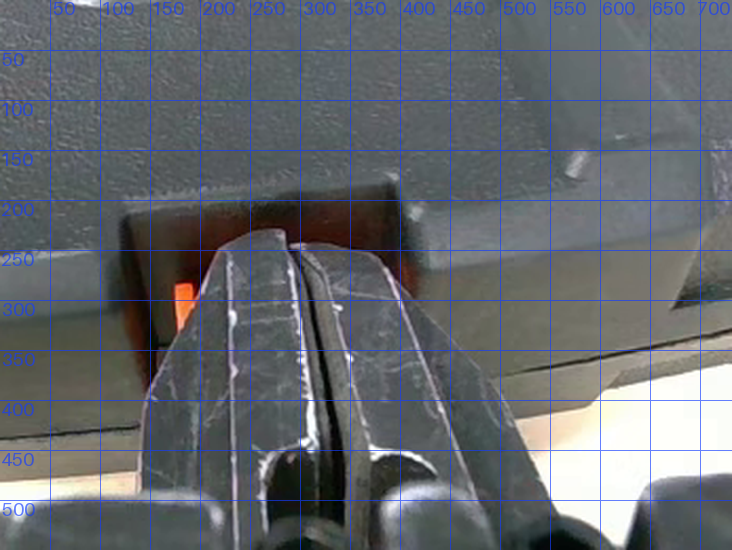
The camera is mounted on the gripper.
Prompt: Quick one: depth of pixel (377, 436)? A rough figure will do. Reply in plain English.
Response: About 6 centimeters from the camera.

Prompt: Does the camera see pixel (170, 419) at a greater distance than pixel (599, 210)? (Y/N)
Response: N

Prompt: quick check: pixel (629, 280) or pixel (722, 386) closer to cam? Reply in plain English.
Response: The closer one is pixel (629, 280).

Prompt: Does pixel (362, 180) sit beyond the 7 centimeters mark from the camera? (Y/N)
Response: Y

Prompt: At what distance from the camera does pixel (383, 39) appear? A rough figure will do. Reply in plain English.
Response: Approximately 12 centimeters.

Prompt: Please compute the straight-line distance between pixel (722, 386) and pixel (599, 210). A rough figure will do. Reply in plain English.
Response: roughly 7 centimeters

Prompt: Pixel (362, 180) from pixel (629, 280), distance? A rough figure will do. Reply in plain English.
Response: Somewhere around 4 centimeters.

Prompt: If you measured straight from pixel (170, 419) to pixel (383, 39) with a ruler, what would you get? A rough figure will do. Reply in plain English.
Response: About 7 centimeters apart.

